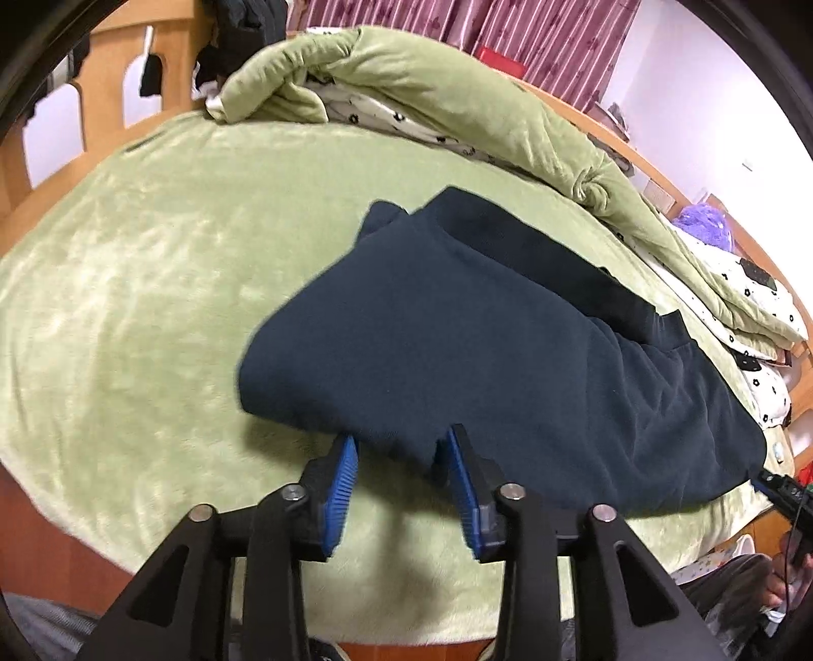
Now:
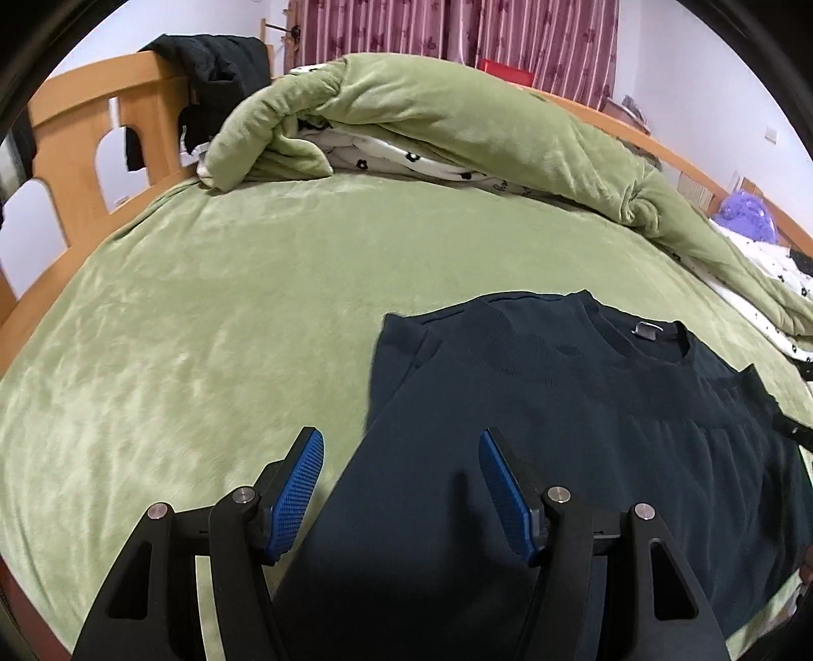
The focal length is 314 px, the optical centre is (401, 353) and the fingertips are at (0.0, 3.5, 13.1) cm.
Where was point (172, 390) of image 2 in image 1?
[197, 240]
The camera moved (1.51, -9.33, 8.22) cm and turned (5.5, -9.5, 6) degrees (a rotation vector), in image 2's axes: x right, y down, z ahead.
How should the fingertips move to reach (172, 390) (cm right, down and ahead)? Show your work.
In image 1: (197, 240)
Lens distortion: too large to triangulate
Depth by eye ~ 19.1 cm
Right of the camera ~ -17.5 cm
Down from the camera ~ 2.8 cm
From the fingertips = (right, down, depth) - fingertips = (-17.5, 2.8, 19.1) - (0.0, 3.5, 13.1) = (-17.5, -0.7, 6.0) cm
Would closing now pinch that exact spot? no
